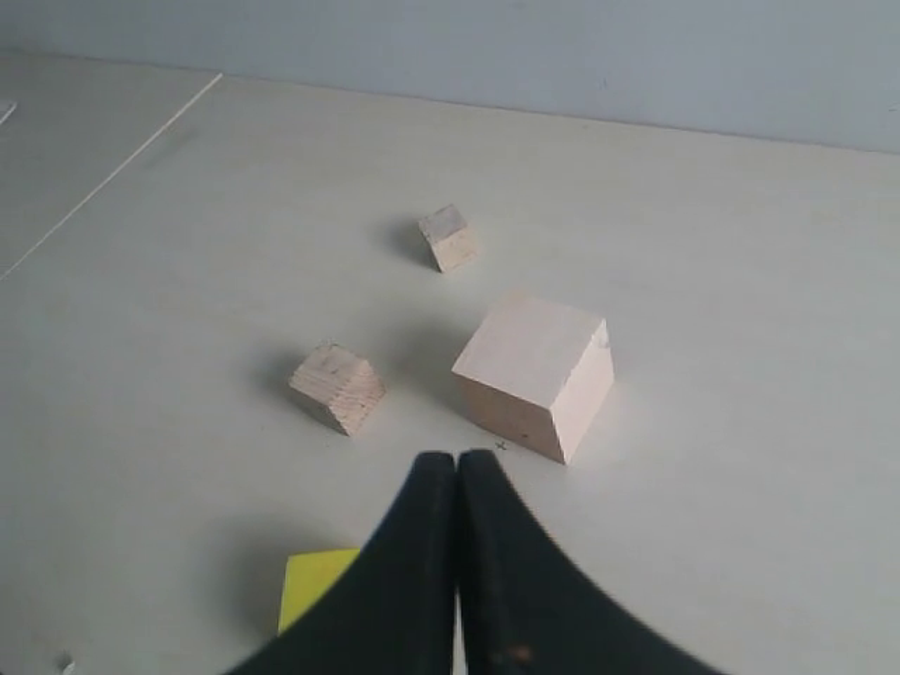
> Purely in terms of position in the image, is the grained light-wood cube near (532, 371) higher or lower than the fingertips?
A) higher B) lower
A)
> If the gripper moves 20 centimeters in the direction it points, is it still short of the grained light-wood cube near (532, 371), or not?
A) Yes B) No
A)
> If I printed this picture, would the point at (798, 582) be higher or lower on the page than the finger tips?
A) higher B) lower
B)
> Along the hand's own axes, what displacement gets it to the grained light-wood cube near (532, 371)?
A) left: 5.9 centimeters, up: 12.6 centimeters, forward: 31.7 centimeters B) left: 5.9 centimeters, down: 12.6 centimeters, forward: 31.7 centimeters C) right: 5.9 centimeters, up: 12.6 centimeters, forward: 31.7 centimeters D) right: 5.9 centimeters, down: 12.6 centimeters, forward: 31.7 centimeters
D)
